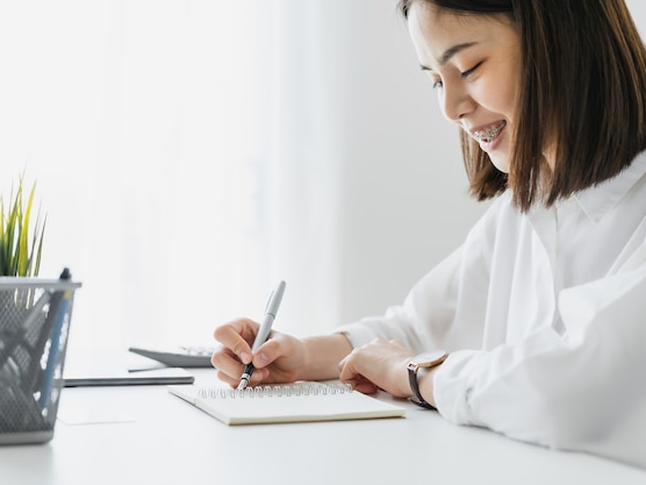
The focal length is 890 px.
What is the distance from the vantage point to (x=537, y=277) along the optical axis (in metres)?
1.31

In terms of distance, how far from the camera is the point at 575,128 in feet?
3.89

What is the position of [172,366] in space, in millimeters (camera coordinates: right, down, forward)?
(-240, 198, 1417)

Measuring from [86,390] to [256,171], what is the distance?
1.61 meters

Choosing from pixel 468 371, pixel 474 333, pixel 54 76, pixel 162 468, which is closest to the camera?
pixel 162 468

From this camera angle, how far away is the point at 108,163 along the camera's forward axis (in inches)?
98.0

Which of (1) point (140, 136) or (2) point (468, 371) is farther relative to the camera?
(1) point (140, 136)

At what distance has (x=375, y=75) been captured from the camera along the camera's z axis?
2.83 metres

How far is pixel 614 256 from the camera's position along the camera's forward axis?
1.21 m

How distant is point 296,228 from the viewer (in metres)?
2.74

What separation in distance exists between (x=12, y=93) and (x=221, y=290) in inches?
31.5

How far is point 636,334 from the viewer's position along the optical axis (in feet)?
2.89

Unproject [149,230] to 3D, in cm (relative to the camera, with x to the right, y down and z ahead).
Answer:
(-50, -3, 254)

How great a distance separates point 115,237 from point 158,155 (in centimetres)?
27

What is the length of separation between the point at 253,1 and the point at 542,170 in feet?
5.38

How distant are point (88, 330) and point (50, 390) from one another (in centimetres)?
176

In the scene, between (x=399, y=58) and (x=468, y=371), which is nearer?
(x=468, y=371)

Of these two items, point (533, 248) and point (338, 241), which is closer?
point (533, 248)

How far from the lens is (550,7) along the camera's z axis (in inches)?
46.4

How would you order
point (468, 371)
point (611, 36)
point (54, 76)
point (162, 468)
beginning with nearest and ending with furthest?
point (162, 468) → point (468, 371) → point (611, 36) → point (54, 76)

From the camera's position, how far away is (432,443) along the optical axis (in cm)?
81

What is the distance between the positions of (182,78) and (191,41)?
0.37 feet

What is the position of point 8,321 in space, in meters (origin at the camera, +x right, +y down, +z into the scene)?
(-0.27, 0.07, 0.77)
